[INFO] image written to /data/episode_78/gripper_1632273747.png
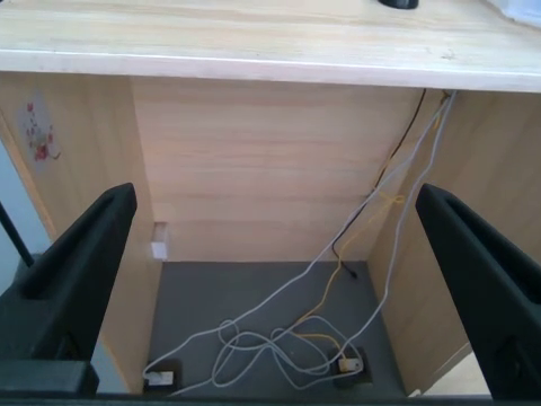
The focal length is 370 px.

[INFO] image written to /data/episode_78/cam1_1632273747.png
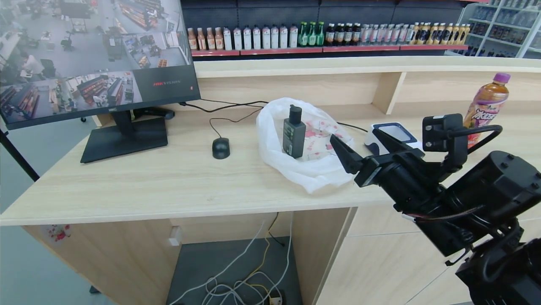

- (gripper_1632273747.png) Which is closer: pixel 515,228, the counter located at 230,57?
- The counter located at 230,57
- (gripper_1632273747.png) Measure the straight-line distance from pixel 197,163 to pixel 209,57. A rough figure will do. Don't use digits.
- Seventy-two centimetres
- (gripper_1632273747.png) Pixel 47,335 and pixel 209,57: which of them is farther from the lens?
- Pixel 209,57
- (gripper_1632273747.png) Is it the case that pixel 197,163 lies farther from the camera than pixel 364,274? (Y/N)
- N
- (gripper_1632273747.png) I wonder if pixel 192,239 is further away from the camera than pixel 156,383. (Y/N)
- Y
